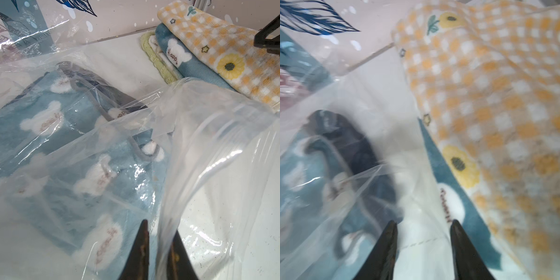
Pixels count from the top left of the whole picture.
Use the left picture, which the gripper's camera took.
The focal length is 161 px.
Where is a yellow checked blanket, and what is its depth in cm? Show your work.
Location: (245, 65)
Endpoints: (218, 74), (243, 27)
Size in the image = √((243 − 218)² + (74 − 27)²) = 53 px
Actual size ≈ 11.3 cm
Depth = focal length × actual size / size in the image = 161 × 11.3 / 53 = 34.3 cm
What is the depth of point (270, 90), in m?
0.299
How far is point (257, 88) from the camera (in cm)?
30.6
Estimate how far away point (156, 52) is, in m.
0.446
